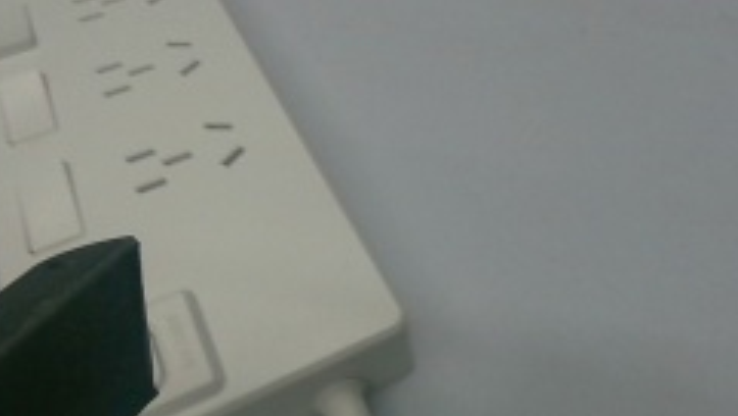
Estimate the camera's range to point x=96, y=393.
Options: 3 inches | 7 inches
3 inches
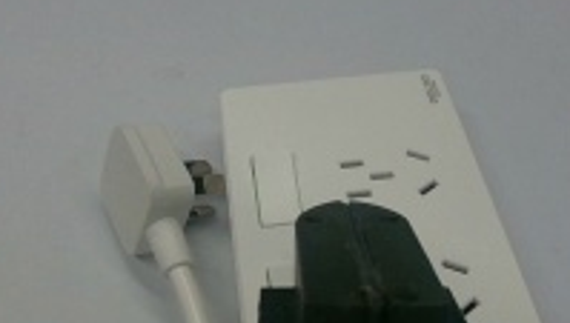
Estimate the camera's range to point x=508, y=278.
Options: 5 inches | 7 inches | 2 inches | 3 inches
7 inches
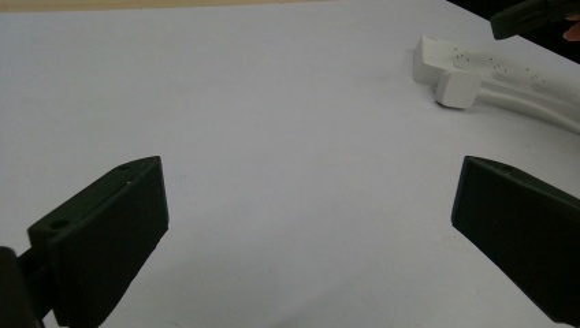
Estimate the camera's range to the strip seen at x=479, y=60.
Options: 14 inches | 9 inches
14 inches
